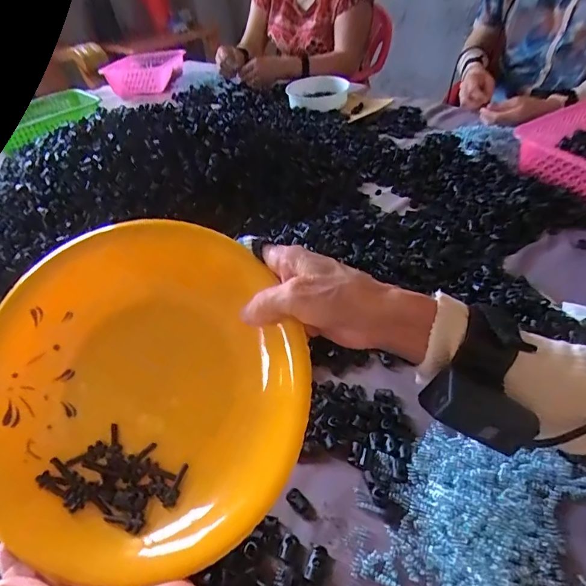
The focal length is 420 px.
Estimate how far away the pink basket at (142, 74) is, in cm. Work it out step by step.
Opposite edges: (99, 73), (183, 58)
Physical size: about 28.3 cm
Size in pixels = sqrt((183 - 99)^2 + (73 - 58)^2) = 85 px
Depth = focal length * physical size / size in pixels = 420 * 28.3 / 85 = 139.8 cm
